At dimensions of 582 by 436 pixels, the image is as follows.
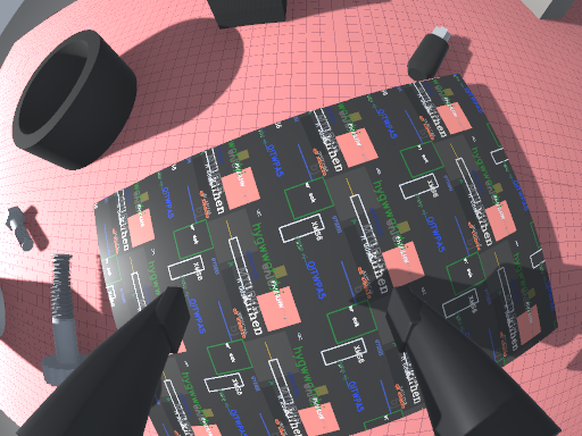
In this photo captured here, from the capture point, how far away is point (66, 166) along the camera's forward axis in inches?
6.14

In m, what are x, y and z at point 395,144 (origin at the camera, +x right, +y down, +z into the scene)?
(0.050, -0.035, 0.126)

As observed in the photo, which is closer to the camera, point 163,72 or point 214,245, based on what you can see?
point 214,245

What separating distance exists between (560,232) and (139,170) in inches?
10.59

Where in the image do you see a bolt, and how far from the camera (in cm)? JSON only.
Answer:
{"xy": [61, 325], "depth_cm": 11.9}

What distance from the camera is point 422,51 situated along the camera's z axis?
13.4 cm

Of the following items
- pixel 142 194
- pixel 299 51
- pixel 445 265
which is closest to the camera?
pixel 445 265

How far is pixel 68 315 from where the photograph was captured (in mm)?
126

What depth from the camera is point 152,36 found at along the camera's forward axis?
0.180 metres

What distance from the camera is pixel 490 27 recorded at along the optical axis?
0.149 m

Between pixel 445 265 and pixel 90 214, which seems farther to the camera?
pixel 90 214

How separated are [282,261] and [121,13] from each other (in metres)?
0.296

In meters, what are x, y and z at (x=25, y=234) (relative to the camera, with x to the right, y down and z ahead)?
(-0.207, 0.013, 0.151)

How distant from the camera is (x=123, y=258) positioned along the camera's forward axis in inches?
5.20

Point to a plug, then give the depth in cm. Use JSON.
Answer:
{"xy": [429, 55], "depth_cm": 13.3}

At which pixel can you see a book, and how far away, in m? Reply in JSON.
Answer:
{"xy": [326, 261], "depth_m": 0.121}

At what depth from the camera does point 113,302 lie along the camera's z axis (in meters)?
0.129

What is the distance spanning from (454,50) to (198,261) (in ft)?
0.684

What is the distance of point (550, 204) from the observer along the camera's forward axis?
0.123 m

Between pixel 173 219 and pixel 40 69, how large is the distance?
17.7cm
